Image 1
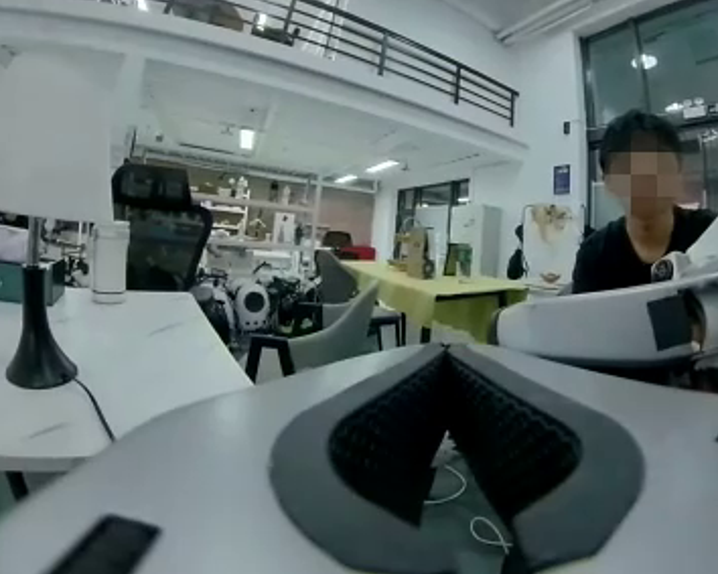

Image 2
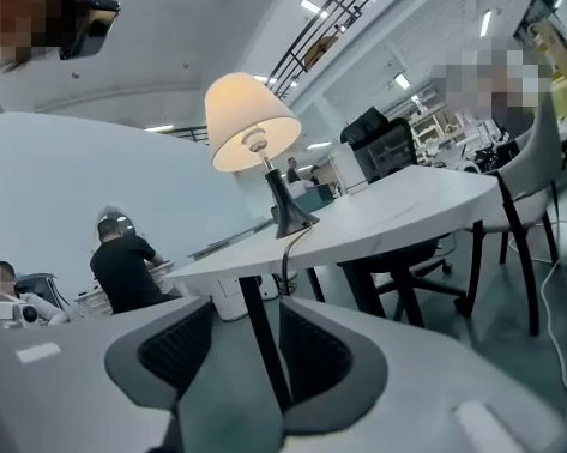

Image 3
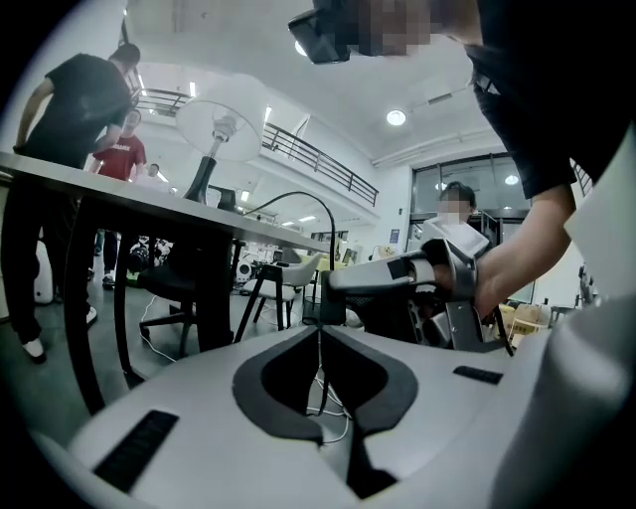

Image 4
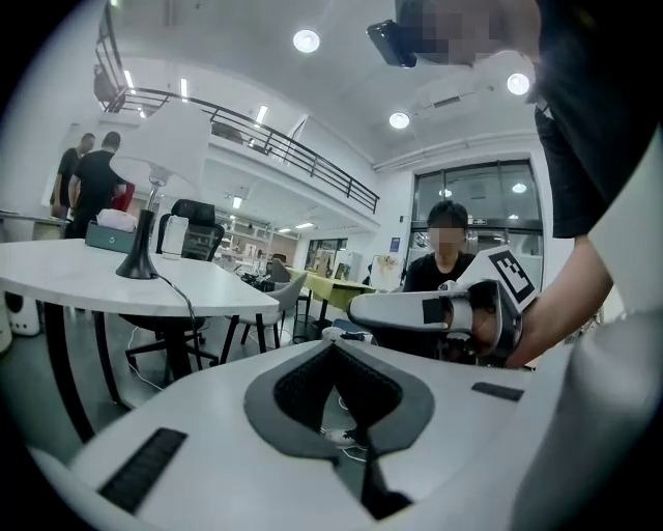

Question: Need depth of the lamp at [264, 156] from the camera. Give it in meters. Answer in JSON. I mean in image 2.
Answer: {"answer_m": 0.37}

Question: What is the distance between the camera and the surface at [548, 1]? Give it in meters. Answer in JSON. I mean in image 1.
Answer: {"answer_m": 2.69}

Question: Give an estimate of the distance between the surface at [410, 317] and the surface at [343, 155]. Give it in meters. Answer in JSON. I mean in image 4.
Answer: {"answer_m": 5.12}

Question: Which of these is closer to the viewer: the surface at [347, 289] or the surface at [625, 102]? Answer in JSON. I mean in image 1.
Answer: {"answer": "surface at [347, 289]"}

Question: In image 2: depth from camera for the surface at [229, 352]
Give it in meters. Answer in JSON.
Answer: {"answer_m": 1.20}

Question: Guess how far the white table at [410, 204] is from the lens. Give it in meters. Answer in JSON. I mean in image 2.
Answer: {"answer_m": 0.16}

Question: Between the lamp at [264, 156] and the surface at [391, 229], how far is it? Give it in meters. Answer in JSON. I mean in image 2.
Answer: {"answer_m": 0.31}

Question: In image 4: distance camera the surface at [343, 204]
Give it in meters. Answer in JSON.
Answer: {"answer_m": 3.95}

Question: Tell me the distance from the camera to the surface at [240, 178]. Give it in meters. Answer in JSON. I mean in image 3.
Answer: {"answer_m": 3.43}

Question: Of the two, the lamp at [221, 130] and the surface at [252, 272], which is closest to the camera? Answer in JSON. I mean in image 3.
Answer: {"answer": "lamp at [221, 130]"}

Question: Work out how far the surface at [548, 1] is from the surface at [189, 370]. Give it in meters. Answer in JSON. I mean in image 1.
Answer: {"answer_m": 5.73}

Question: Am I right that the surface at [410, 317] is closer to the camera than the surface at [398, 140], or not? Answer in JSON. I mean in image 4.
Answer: {"answer": true}

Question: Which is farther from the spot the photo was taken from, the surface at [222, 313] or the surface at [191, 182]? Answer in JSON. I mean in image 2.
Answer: {"answer": "surface at [191, 182]"}

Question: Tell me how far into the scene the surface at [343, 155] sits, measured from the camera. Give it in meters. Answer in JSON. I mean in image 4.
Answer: {"answer_m": 4.03}

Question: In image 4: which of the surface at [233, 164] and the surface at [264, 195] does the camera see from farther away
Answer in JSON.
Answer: {"answer": "surface at [264, 195]"}

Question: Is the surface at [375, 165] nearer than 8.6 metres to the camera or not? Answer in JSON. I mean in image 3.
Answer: {"answer": true}

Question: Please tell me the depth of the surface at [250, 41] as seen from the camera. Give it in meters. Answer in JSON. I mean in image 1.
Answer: {"answer_m": 2.45}

